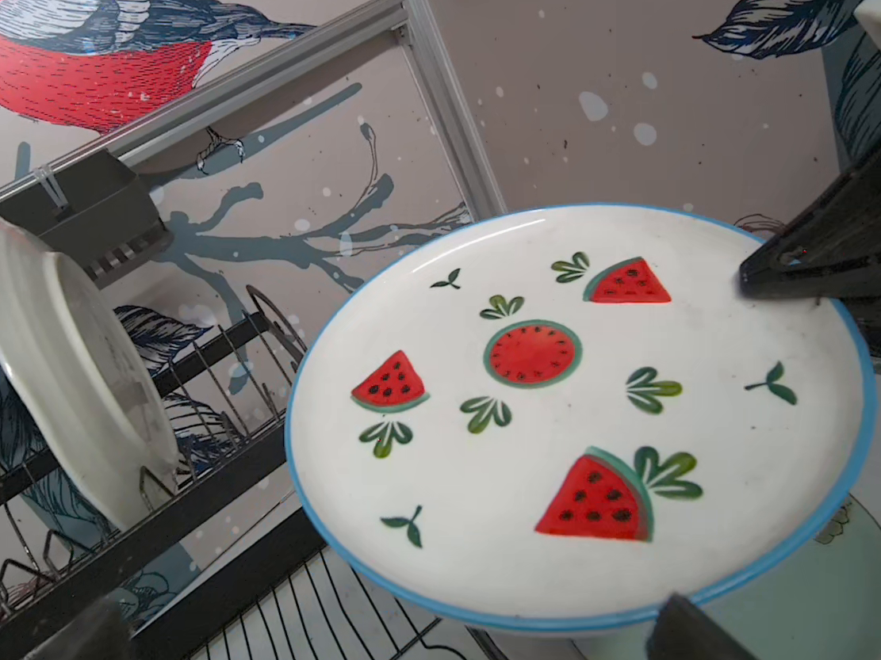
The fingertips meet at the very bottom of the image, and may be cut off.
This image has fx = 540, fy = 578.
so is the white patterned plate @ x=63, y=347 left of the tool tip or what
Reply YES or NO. YES
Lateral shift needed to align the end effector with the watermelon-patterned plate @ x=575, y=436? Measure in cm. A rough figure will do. right 7 centimetres
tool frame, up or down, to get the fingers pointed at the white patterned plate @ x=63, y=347 down
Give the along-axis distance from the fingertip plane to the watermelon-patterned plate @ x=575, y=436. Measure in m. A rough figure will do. approx. 0.09 metres
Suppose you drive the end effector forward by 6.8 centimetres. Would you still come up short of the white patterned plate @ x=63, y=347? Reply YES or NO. YES
